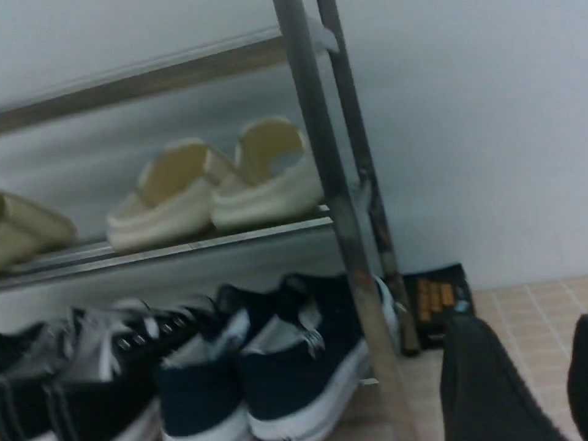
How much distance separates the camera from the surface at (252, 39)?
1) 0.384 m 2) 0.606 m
1) 0.384 m
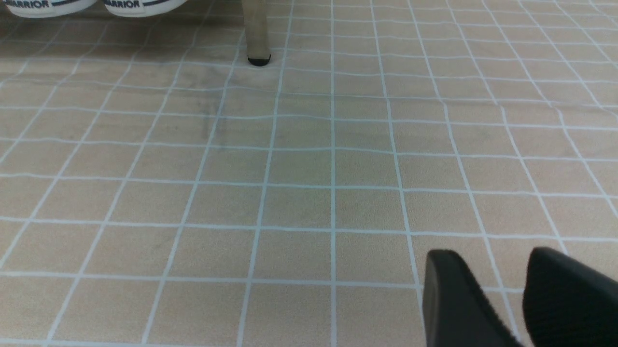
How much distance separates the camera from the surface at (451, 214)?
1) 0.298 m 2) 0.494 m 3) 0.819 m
1) 0.298 m
